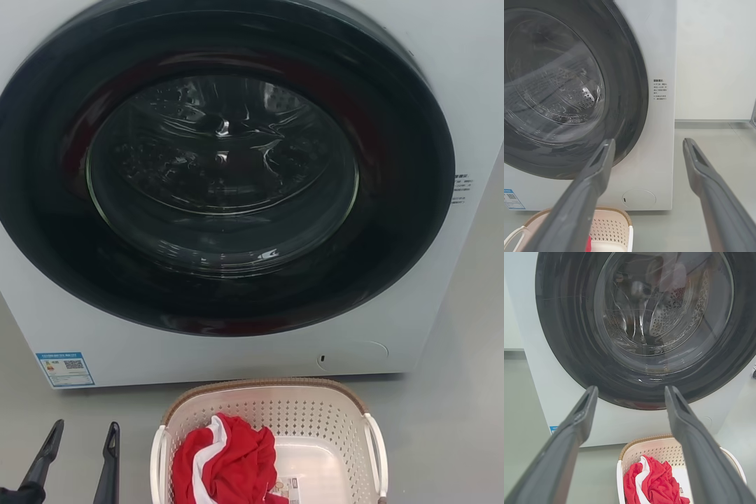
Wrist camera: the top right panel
Q: How far is point (656, 91) away from the basket @ (609, 227) in mm? Answer in JSON.
A: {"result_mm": 411}
Q: How far is point (673, 105) away from point (707, 54) in mm? Answer in JSON.
A: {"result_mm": 626}
Q: How far is point (513, 100) away from point (726, 29) in mm? Answer in JSON.
A: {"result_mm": 912}
Q: How far is point (576, 66) away from point (754, 50) in mm? Answer in JSON.
A: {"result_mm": 892}
Q: How far away does the basket @ (609, 227) sit from the point where this was shot in mm? Answer in JSON.
A: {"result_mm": 503}
Q: What distance is point (576, 66) from the camera at in mm? Answer in JSON.
A: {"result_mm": 429}
Q: Point (707, 54) and point (656, 91): which one is nearer to the camera? Answer in JSON.
A: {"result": "point (656, 91)"}
